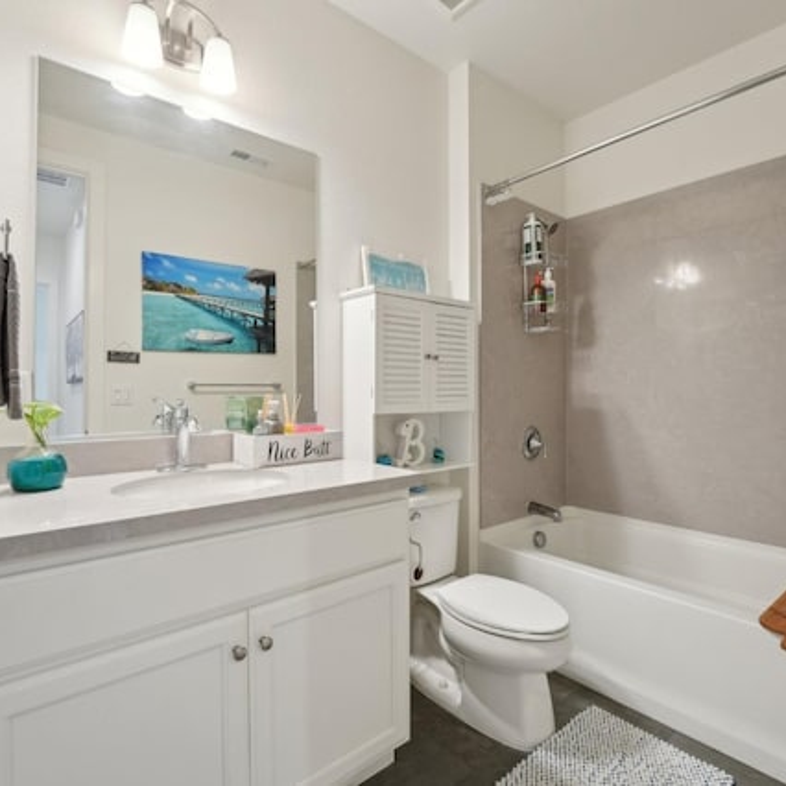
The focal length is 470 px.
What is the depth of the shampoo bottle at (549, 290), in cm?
224.8
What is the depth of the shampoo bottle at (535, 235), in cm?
222.9
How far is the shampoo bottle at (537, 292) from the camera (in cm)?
227.3
